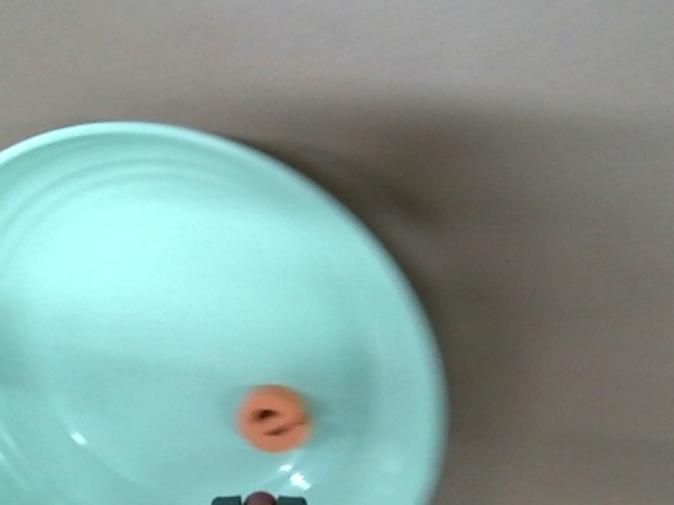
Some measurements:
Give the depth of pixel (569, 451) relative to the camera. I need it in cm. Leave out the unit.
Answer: 23.1
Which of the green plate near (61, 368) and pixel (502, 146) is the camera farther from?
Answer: green plate near (61, 368)
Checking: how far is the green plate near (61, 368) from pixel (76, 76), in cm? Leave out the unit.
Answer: 11.0
